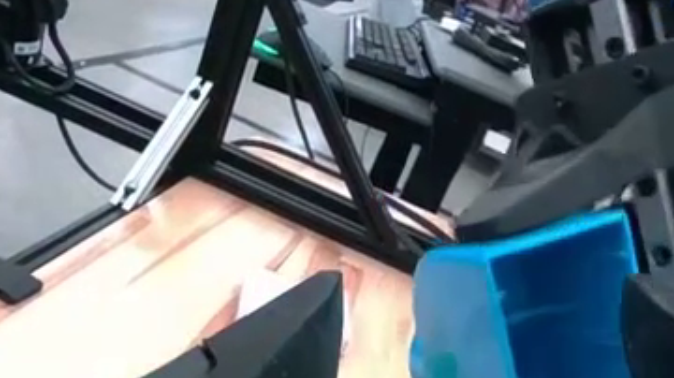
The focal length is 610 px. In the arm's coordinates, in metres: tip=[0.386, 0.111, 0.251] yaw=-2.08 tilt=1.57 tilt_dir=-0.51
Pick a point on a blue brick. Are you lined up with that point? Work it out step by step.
Blue brick: pixel (530, 360)
Spot straight below the gripper: (483, 302)
Offset right in the image ~ 0.021 m
Offset up in the image ~ 0.018 m (measured in the arm's xy plane; from this camera angle, the point appears below the landing spot)
Image right, in the arm's axes = (cos(yaw), sin(yaw)) = (cos(-2.08), sin(-2.08)) = (-0.487, -0.873)
Image up, in the arm's axes = (-sin(yaw), cos(yaw)) = (0.873, -0.487)
Move = offset right * image right + offset up * image up = 0.021 * (-0.487, -0.873) + 0.018 * (0.873, -0.487) = (0.005, -0.027) m
New position = tip + move = (0.386, 0.111) + (0.005, -0.027) = (0.391, 0.084) m
Distance to move = sqrt(0.005**2 + (-0.027)**2) = 0.027 m
Lined up (within 0.02 m)? 0.027 >= 0.02, so no
